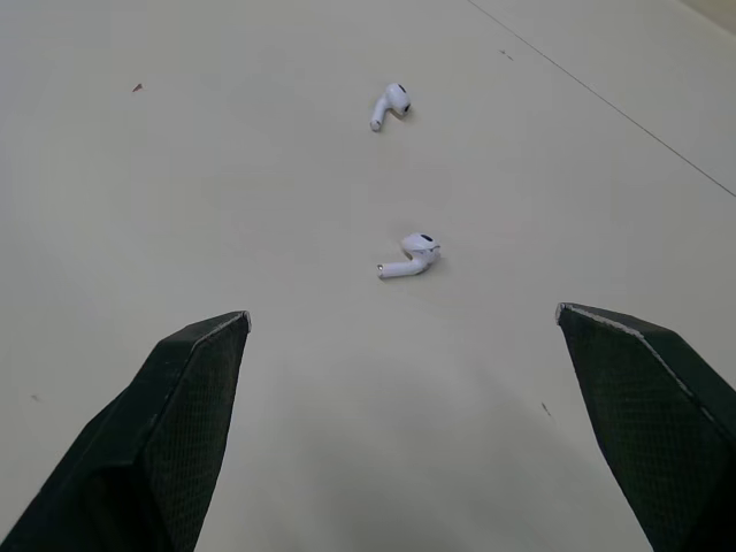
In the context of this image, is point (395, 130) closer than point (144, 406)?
No

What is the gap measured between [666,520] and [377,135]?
218 mm

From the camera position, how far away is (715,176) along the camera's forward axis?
0.268 meters

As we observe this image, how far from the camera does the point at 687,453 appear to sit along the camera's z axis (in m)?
0.062

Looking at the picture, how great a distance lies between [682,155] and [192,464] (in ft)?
1.041

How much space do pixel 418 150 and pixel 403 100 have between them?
0.028 m

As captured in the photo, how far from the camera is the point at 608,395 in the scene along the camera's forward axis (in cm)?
8.2

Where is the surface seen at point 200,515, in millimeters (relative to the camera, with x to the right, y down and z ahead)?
(-28, 39, 72)

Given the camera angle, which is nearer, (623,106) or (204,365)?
(204,365)

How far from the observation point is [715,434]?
0.193ft

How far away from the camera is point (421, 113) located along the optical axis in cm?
25.9

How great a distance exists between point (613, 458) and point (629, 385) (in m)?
0.016

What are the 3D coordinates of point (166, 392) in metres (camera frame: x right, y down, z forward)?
(-0.029, 0.016, 0.063)

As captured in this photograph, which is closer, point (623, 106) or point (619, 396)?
point (619, 396)

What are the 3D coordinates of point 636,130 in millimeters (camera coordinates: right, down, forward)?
(167, -92, 278)

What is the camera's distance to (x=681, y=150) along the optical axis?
275 millimetres

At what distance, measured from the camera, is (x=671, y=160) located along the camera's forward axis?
27.0 cm

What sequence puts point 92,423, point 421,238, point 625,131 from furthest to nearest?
point 625,131 → point 421,238 → point 92,423

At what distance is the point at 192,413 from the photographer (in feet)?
0.227

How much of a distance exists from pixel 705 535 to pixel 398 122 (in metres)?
0.230

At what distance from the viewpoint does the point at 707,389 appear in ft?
0.206

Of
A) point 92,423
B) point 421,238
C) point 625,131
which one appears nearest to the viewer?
point 92,423
